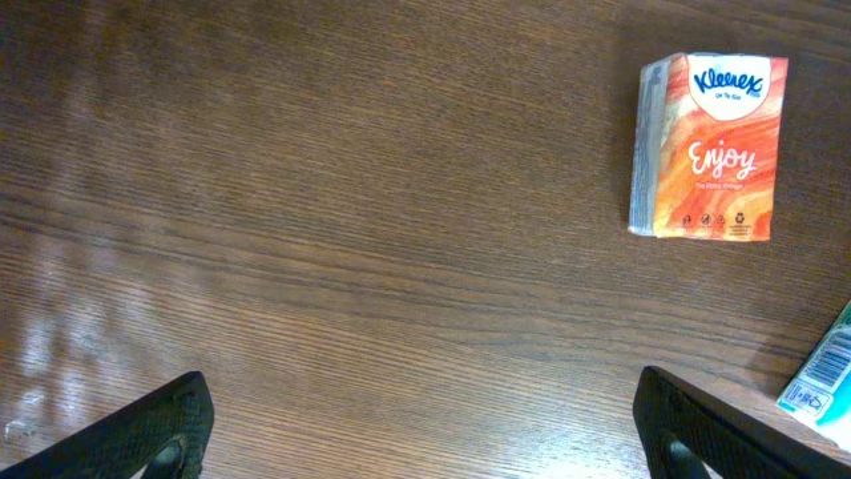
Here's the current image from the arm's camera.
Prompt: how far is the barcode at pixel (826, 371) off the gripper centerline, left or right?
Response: Estimate: 0.192 meters to the right.

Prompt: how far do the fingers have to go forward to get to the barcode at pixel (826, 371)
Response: It's 0.086 meters.

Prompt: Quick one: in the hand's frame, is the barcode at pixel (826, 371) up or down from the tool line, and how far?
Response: Shift 0.074 meters down.

